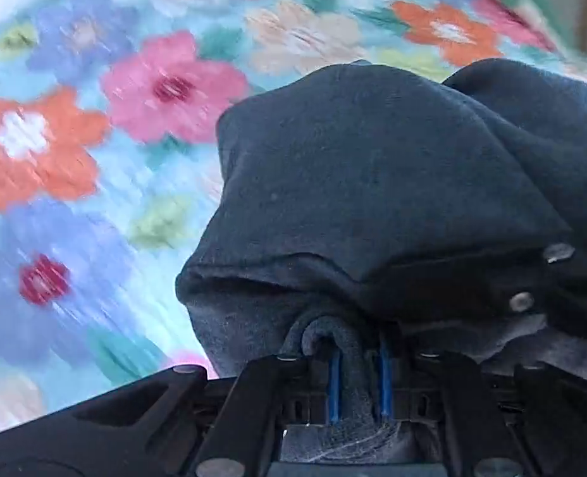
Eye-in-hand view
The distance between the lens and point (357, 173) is 131 millimeters.
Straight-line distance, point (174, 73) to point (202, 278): 416 millimeters.
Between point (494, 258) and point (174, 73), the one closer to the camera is point (494, 258).
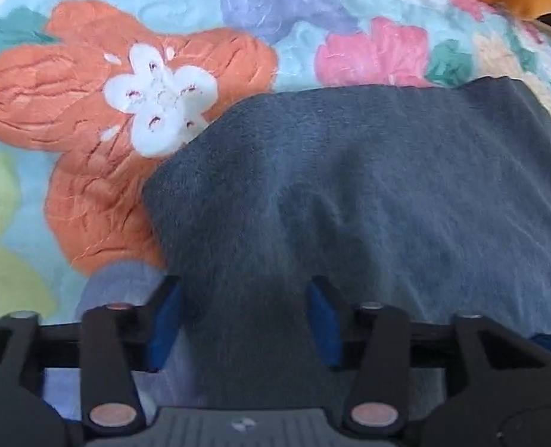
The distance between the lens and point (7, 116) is 156 millimeters.
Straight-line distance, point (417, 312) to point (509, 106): 228 millimeters.
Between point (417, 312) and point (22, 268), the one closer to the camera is point (22, 268).
